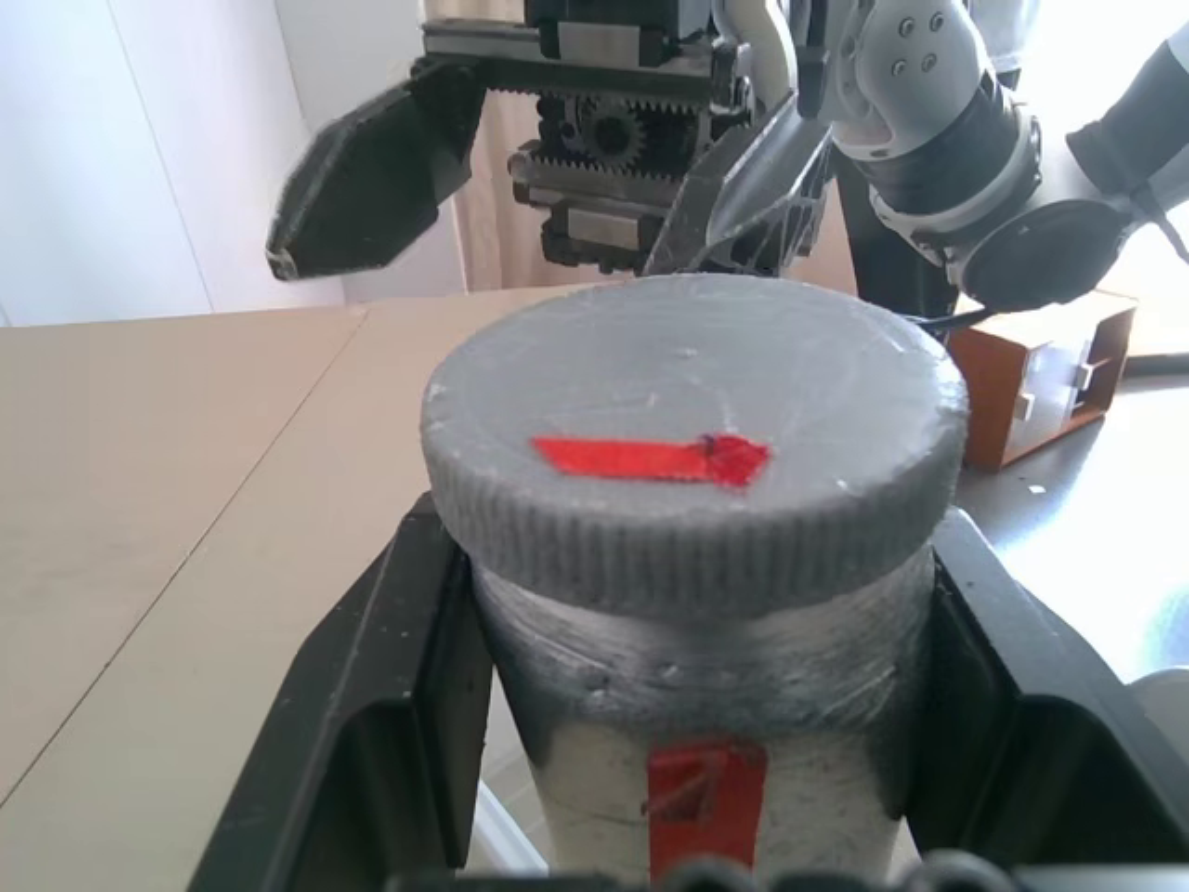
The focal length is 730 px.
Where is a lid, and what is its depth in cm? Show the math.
Location: (692, 446)
Edges: (424, 446), (963, 446)
Size in the image = 963 - 424 = 539 px
True size ≈ 4.4 cm
Depth = focal length · true size / size in the image = 730 · 4.4 / 539 = 6.0 cm
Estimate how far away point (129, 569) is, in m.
0.371
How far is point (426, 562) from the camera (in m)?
0.072
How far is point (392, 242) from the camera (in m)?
0.148
